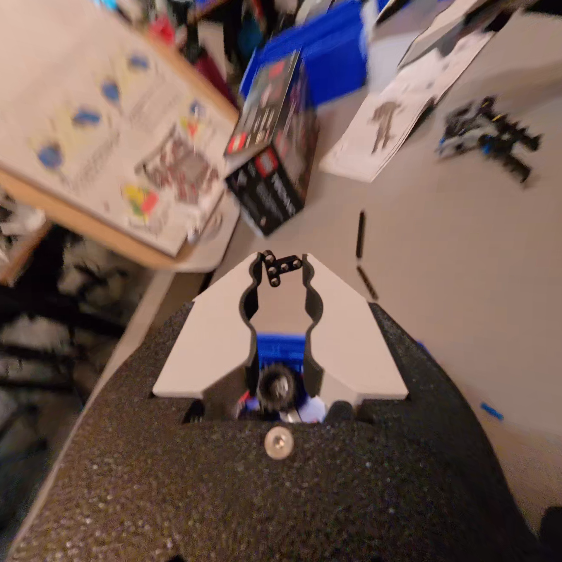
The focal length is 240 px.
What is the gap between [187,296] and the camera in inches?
18.49

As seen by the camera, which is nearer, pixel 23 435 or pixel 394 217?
pixel 394 217

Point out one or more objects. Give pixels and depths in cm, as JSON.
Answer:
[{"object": "printed cardboard box", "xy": [106, 121], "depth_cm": 33.1}, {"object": "small black T-shaped lego beam", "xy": [278, 267], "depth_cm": 14.2}, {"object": "white table", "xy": [441, 273], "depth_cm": 29.5}, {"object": "black wheel", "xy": [276, 386], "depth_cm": 30.0}, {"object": "black lego box", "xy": [267, 158], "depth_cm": 35.1}, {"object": "open instruction booklet", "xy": [392, 115], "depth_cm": 43.6}]

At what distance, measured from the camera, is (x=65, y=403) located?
5.159 ft

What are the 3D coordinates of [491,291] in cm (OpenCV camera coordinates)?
(23.6, 1.1, 26.4)

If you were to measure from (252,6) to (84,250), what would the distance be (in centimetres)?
365.5

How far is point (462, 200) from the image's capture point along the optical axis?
0.33 meters

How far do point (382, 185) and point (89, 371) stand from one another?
2.07 metres

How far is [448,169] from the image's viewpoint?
0.36m

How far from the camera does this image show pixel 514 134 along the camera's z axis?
11.06 inches

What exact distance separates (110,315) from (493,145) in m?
2.21

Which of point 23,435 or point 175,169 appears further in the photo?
point 23,435

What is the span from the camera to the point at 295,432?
52 mm

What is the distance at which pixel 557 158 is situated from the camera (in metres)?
0.30

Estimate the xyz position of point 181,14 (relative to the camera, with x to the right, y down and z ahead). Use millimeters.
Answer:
(-1104, -2964, 2619)

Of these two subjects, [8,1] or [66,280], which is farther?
[66,280]

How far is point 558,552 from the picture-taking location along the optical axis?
172 millimetres

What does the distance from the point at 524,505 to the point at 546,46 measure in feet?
2.12
